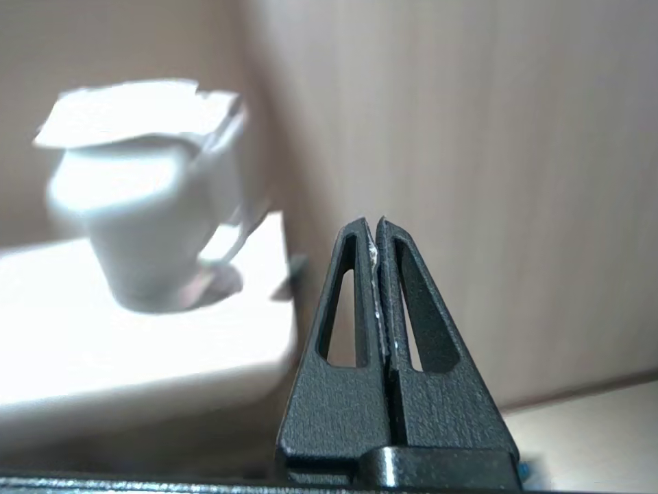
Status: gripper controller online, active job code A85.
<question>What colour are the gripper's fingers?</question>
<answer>The gripper's fingers are black.</answer>
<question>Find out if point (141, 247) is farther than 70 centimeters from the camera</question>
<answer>no</answer>
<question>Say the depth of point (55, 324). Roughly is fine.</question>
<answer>approximately 43 centimeters</answer>
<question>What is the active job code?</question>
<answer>Job code A85</answer>
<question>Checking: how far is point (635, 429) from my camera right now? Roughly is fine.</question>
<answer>approximately 110 centimeters</answer>
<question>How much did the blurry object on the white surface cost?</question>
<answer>I can't tell its price from the photo.</answer>
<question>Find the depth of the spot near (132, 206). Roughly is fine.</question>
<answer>approximately 37 centimeters</answer>
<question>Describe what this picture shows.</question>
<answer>A gripper with its two pointed fingers together is in front of a plain wall, with a blurry, pale jug-like object on a bright white surface to the left.</answer>
